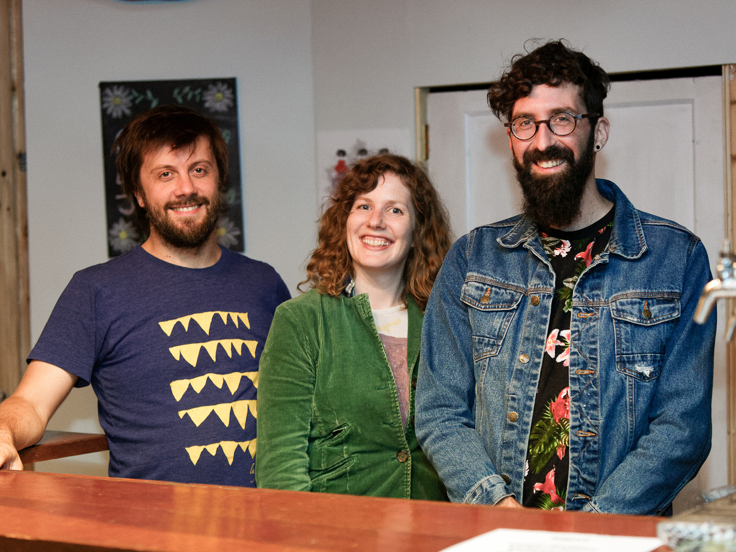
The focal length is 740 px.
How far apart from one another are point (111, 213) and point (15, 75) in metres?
0.80

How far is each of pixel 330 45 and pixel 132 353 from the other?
64.0 inches

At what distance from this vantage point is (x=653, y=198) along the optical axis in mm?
2855

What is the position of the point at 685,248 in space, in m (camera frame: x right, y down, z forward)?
(0.72, -0.06, 1.70)

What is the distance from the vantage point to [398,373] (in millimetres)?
1964

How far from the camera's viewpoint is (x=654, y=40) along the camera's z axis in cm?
278

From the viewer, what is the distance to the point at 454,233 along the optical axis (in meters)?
3.06

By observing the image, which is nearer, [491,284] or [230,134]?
[491,284]

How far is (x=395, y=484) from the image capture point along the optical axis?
187cm

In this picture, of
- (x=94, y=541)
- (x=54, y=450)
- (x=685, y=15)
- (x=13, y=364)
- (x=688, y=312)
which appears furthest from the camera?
(x=13, y=364)

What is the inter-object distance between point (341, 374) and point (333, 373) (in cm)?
2

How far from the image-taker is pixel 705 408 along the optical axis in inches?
62.9

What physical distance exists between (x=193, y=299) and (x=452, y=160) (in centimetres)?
133

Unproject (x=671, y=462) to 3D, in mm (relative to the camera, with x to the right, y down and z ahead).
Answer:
(635, 391, 1558)

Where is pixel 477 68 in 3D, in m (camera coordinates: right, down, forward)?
(0.44, -0.83, 2.97)

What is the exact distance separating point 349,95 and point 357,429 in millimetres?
1679

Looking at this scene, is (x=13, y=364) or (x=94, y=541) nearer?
(x=94, y=541)

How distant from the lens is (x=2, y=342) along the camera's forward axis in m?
3.40

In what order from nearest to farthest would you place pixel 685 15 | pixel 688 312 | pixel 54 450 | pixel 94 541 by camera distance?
pixel 94 541, pixel 688 312, pixel 54 450, pixel 685 15

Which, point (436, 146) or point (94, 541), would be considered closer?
point (94, 541)

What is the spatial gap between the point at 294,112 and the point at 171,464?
166cm

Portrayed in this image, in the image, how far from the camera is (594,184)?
1829 millimetres

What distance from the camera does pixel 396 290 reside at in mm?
2109
